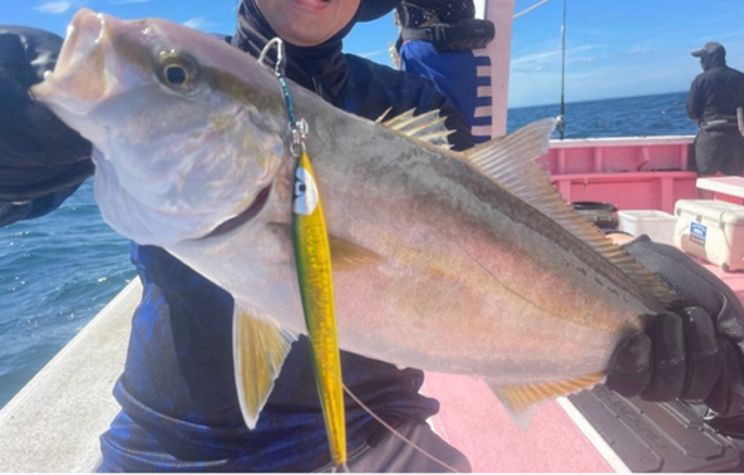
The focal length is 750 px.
Q1. Which lies at the greater depth: the large fish at (381, 216) or the yellow metal jig lure?
A. the yellow metal jig lure B. the large fish
A1. B.

Q2. How far off is point (521, 198) from the large fish at (381, 216)?
A. 0.157 meters B. 0.272 meters
A2. A.

Q3. distance camera point (549, 355)
A. 1.515 meters B. 3.054 meters C. 0.752 meters D. 0.373 meters
A3. C.

